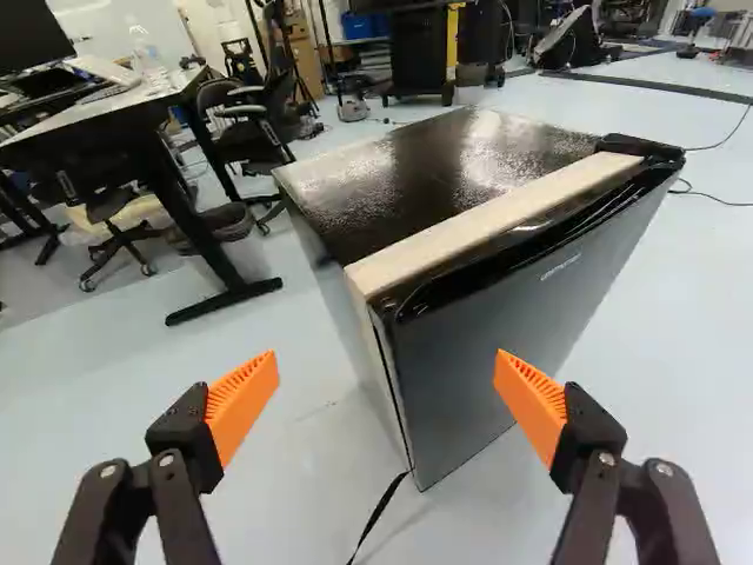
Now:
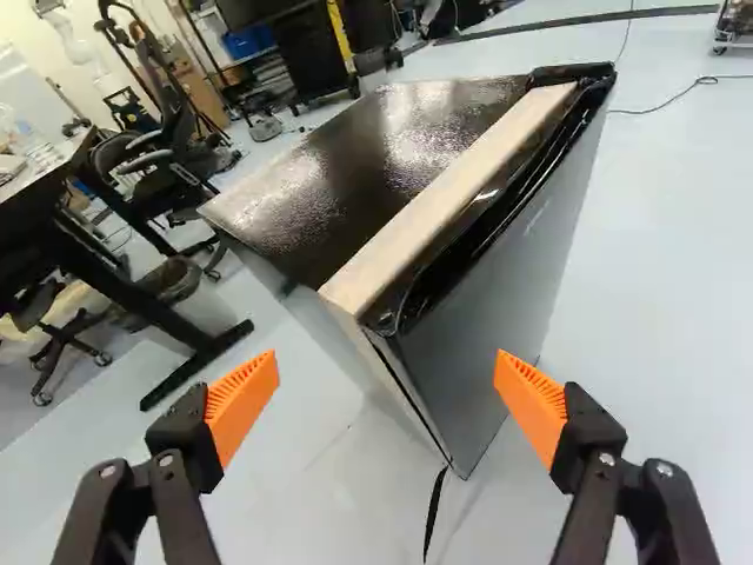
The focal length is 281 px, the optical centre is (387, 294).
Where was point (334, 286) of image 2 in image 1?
[357, 268]
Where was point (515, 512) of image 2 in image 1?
[457, 540]
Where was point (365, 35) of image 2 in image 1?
[475, 48]
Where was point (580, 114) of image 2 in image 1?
[636, 188]
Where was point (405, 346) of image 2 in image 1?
[398, 335]
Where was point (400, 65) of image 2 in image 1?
[500, 85]
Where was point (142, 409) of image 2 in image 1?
[167, 323]
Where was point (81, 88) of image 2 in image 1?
[206, 28]
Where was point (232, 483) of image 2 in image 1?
hidden
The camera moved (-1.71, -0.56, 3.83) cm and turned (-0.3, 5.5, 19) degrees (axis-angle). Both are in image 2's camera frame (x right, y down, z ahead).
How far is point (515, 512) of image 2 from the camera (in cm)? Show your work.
In image 1: (457, 540)
Lens distortion: small
Without the rotation = (457, 540) rotated by (0.3, -5.5, -19) degrees = (502, 499)
Shift in x = 502 - 515 = -13 px
Pixels from centre = 502 - 387 = 115 px
Depth = (focal length * move right - pixels from centre * move ahead) / shift = (281 * (-1.71) - 115 * 3.83) / (-13) = (-480.51 - 440.45) / (-13) = -920.96 / (-13) = 70.8 cm
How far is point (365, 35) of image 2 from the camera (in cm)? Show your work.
In image 1: (475, 48)
Lens distortion: small
Without the rotation = (475, 48) rotated by (0.3, -5.5, -19) degrees = (363, 37)
Shift in x = 363 - 365 = -2 px, too small to triangulate
Estimated depth ≈ 360.5 cm
